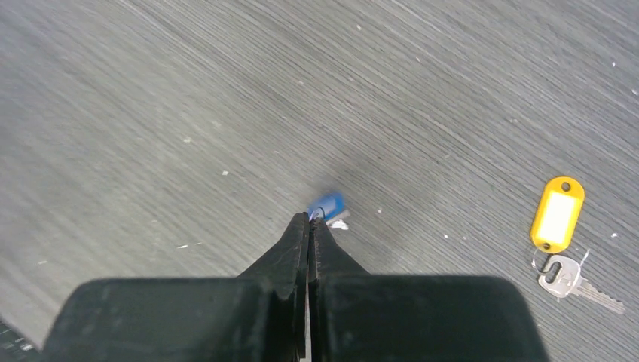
need distance the blue key at (x=328, y=205) to the yellow-orange key at (x=557, y=214)
142 mm
What's the depth of the blue key at (x=328, y=205) in this frame?
208 mm
If I'm looking through this camera, how far away is the yellow-orange key at (x=557, y=214)?
200 mm
Find the distance between the spot at (x=622, y=44) and the camera.
206 mm
Along the viewing direction, how far away is the spot at (x=344, y=246)?
210 mm
